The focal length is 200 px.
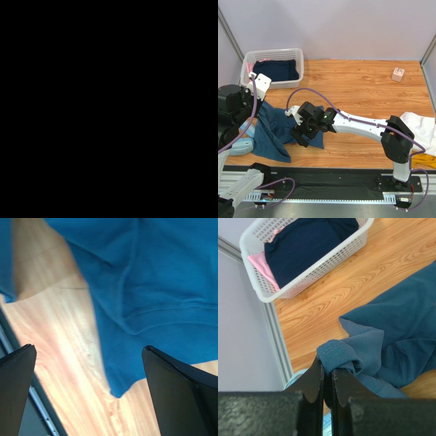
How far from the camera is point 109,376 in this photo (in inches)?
9.33

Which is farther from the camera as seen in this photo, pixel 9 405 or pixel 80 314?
pixel 80 314

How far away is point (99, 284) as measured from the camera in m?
0.200

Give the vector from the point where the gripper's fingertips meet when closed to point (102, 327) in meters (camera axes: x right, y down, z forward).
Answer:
(0.009, -0.017, 0.075)

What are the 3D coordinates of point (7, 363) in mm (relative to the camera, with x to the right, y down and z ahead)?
(-55, 20, 100)

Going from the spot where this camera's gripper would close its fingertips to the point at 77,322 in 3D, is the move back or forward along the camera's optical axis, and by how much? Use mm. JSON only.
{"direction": "forward", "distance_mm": 88}

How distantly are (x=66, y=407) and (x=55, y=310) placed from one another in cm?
13.6

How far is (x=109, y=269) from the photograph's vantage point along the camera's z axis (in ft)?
0.651

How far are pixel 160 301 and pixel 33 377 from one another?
192 millimetres

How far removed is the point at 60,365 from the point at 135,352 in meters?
0.099

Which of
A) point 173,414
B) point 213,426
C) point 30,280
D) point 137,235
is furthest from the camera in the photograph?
point 30,280

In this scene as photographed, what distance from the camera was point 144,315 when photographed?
22.4 centimetres

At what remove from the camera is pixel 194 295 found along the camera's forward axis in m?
0.219

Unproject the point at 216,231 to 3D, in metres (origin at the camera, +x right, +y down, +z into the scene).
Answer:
(0.105, -0.094, 0.202)

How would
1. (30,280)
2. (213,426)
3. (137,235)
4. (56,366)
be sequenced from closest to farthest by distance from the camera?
(213,426) → (137,235) → (30,280) → (56,366)

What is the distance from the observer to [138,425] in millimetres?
265

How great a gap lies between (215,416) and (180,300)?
0.169 m

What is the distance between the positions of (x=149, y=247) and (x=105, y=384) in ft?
0.559

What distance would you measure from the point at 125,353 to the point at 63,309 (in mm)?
90

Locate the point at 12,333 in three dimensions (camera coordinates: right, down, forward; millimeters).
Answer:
(-129, 9, 247)

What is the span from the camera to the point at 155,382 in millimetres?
126

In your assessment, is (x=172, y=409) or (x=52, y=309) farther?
(x=52, y=309)

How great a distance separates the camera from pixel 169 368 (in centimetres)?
10.3

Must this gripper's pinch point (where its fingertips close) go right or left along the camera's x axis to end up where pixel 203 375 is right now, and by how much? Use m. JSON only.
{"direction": "right", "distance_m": 0.059}

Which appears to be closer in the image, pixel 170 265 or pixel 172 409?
pixel 172 409

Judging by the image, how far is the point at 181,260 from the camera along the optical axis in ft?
0.691

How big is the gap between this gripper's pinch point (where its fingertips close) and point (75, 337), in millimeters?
96
